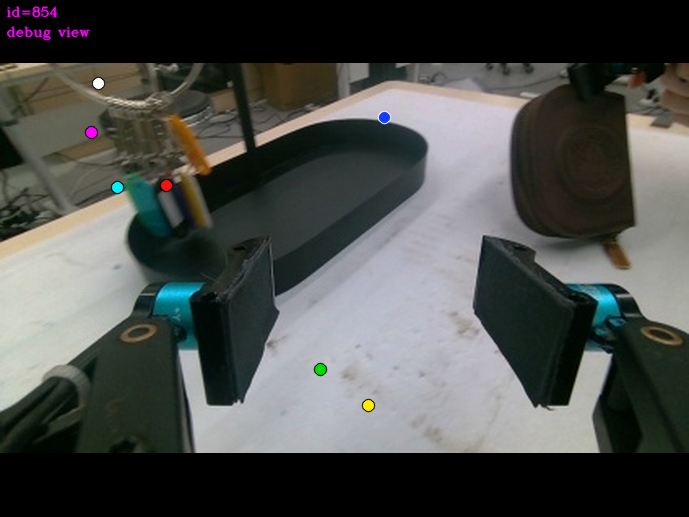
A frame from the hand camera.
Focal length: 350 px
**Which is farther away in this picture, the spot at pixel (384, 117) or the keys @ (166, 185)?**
Looks like the spot at pixel (384, 117).

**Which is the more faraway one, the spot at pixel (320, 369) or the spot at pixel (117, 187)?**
The spot at pixel (117, 187) is more distant.

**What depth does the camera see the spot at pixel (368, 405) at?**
About 17.9 cm from the camera.

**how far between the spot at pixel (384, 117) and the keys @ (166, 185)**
They're about 33.9 cm apart.

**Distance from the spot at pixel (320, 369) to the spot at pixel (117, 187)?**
It comes to 194.4 cm.

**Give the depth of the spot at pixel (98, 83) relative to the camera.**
Its depth is about 142.6 cm.

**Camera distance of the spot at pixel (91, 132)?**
The depth is 146.9 cm.

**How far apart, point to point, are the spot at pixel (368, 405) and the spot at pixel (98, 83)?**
I'd say 179.1 cm.

